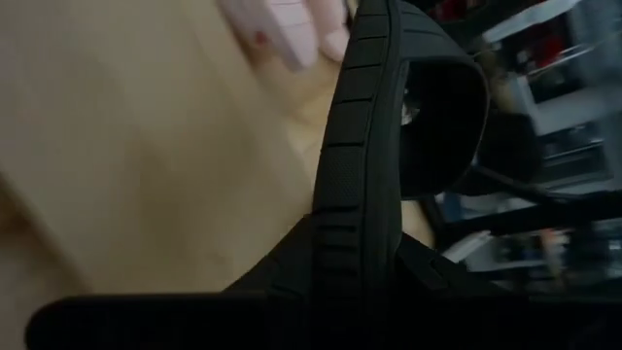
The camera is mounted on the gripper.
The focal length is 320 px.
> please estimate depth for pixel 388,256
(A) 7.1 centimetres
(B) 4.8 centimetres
(A)
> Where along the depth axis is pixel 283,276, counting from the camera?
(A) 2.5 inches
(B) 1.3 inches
(A)
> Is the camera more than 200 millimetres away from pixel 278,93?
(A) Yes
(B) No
(A)
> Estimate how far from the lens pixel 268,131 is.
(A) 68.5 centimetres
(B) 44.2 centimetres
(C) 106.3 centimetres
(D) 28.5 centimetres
(D)
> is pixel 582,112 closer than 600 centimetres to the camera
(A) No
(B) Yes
(B)
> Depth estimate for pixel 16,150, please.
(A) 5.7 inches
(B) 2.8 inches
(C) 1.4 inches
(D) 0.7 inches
(A)
